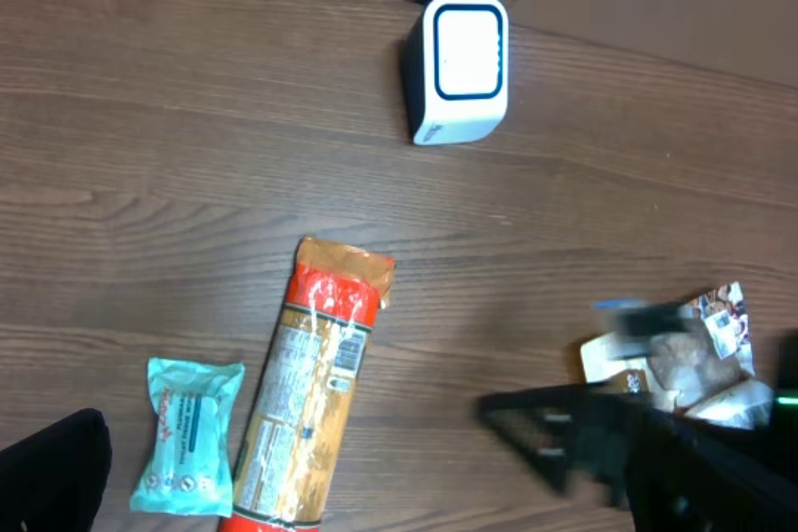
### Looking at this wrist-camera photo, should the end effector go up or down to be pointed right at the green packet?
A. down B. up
A

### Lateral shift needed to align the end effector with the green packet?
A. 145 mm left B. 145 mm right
A

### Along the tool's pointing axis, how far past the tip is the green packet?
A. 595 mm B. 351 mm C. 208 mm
C

